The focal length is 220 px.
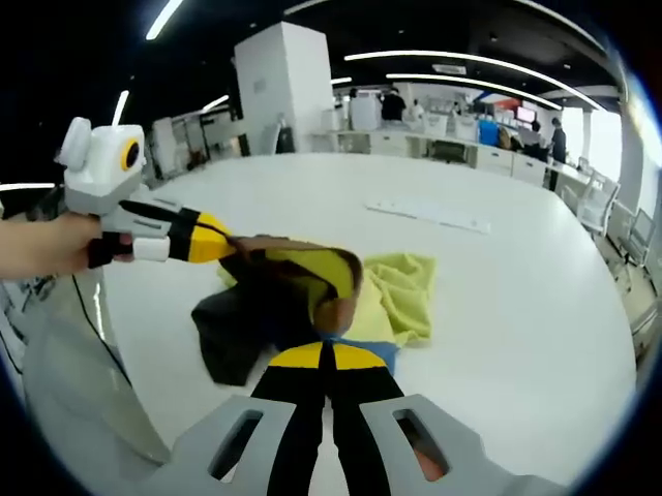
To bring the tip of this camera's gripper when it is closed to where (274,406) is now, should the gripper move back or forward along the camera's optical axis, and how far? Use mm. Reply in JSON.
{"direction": "back", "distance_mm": 75}

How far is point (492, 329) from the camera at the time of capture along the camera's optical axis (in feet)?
0.667

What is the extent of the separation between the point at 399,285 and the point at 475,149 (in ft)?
7.626

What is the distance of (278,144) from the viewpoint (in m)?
2.577

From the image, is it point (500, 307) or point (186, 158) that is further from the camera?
point (186, 158)

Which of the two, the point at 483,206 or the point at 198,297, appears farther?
the point at 483,206

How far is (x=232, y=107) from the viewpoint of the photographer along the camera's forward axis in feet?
9.562

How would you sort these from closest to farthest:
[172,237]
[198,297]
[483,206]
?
[172,237], [198,297], [483,206]

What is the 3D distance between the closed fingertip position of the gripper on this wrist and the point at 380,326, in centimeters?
10.8

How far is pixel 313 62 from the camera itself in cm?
239.3

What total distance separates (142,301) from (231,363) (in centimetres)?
28.0

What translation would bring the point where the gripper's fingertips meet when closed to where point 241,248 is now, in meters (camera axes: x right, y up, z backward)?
(-0.080, 0.055, -0.042)

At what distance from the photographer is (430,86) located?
19.149 ft

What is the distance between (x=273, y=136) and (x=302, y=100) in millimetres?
1601

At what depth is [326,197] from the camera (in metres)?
0.587

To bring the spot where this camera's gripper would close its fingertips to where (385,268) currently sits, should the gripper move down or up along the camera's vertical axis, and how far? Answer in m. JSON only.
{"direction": "up", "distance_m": 0.029}

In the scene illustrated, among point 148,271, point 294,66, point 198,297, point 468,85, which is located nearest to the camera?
point 198,297

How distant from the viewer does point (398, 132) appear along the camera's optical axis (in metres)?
2.012

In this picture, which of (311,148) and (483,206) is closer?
(483,206)

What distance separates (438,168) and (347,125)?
203.3 cm

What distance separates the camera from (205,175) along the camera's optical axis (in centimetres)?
123.2

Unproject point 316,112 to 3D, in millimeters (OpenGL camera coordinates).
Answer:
(-153, 1977, -2749)

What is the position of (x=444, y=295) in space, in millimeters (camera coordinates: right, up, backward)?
(162, -64, -267)

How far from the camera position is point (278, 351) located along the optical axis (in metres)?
0.226

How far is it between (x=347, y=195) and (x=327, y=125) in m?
2.327

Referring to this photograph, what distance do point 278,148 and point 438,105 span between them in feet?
23.732

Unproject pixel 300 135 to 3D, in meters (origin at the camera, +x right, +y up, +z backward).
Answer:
(-0.350, 1.513, -2.669)
